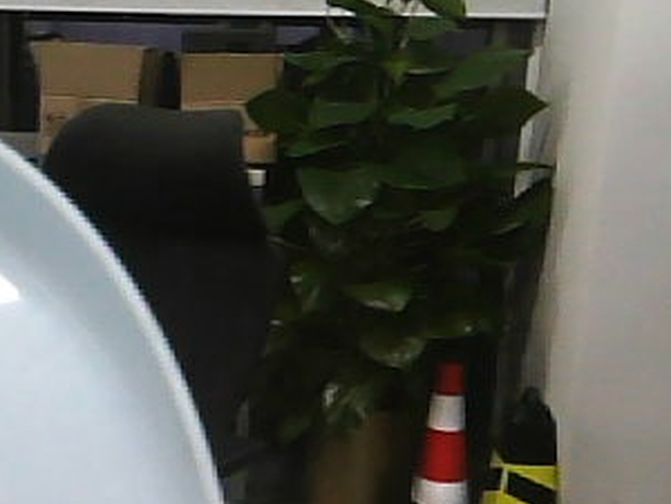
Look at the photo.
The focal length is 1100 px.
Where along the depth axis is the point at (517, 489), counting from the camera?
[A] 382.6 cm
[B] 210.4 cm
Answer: [B]
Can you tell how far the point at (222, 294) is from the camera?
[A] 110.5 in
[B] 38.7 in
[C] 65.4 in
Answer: [C]
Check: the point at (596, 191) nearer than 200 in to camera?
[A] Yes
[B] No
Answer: [A]
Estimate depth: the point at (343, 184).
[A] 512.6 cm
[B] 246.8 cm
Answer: [B]
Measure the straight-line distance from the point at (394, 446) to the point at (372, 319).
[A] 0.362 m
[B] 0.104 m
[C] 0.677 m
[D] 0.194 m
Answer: [A]
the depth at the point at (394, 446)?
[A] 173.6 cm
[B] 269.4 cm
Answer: [B]
